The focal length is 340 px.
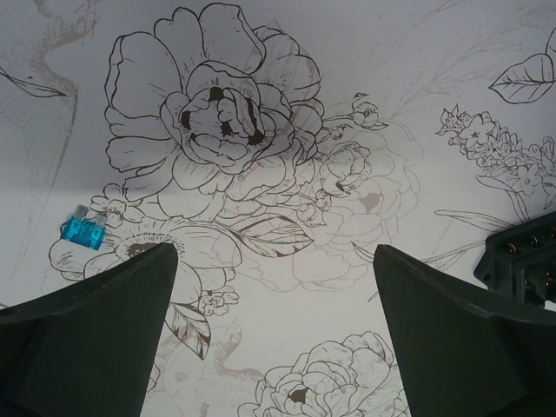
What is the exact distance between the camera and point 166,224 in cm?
18.4

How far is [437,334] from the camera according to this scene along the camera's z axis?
0.09 meters

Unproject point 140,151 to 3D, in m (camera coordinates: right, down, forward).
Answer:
(-0.068, -0.029, 0.168)

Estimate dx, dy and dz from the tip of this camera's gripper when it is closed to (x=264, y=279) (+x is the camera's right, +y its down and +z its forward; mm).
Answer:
(-2, 24, 58)

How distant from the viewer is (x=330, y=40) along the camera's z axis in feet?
0.54

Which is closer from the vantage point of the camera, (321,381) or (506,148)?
(506,148)

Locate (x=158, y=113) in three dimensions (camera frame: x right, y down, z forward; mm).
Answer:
(-58, -46, 163)

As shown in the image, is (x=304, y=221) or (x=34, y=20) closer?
(x=34, y=20)

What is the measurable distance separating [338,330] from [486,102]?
0.17m

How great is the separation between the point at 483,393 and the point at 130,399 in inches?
3.86

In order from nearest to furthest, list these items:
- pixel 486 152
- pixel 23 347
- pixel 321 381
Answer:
pixel 23 347 < pixel 486 152 < pixel 321 381

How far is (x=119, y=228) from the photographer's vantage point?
180 mm

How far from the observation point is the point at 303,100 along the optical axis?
0.17m

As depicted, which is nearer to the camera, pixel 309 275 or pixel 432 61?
pixel 432 61

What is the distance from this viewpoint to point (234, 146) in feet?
0.57

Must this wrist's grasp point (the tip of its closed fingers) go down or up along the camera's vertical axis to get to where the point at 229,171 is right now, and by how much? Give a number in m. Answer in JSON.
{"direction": "up", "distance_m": 0.038}

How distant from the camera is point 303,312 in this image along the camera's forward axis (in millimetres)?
222

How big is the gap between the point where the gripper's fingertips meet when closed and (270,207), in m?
0.05

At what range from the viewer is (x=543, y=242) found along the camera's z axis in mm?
215

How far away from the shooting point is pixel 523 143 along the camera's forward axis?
20.6cm

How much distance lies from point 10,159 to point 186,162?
81 mm

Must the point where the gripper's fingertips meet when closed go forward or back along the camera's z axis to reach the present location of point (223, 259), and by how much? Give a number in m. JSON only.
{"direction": "forward", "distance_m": 0.048}

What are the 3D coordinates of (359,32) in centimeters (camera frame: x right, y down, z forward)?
(4.0, -8.7, 16.6)

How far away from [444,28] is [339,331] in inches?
7.56

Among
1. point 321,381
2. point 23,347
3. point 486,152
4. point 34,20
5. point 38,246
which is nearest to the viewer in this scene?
point 23,347

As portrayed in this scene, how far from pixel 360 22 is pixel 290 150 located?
0.07 meters
